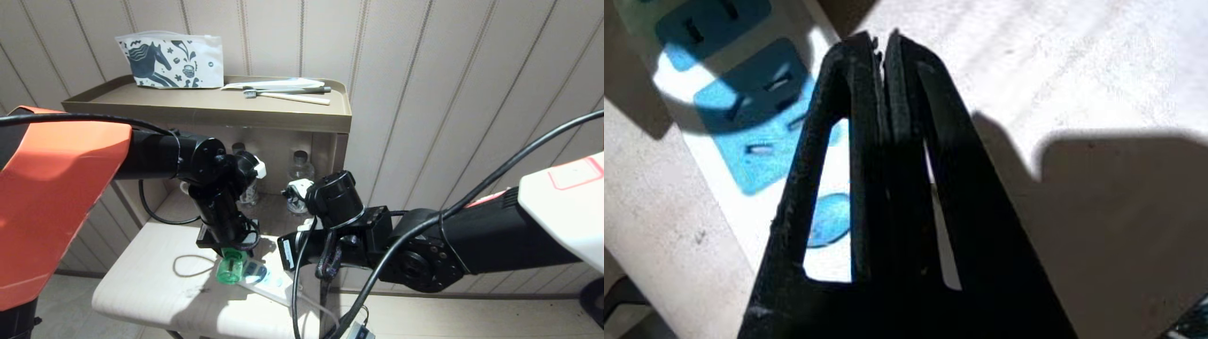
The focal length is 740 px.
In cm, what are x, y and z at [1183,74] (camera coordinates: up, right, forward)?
(2.7, 7.6, 21.5)

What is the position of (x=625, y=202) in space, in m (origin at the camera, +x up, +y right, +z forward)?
(-0.011, -0.095, 0.240)

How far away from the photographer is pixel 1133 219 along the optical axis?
0.215m

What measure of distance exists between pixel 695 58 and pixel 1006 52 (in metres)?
0.092

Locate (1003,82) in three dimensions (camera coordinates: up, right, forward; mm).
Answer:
(26, 28, 222)

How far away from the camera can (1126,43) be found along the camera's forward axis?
218 mm

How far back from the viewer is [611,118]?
0.797ft

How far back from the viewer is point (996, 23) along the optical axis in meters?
0.223

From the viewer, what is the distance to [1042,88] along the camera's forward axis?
0.723 feet

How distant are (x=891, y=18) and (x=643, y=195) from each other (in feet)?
0.330

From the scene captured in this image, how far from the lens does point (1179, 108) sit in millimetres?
214

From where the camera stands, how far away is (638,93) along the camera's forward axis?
24.2cm

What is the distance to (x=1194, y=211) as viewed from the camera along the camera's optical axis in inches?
8.39

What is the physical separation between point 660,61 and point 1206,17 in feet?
0.514

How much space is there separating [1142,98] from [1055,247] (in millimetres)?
49

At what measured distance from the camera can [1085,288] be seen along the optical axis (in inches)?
8.52

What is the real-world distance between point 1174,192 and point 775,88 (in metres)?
0.114
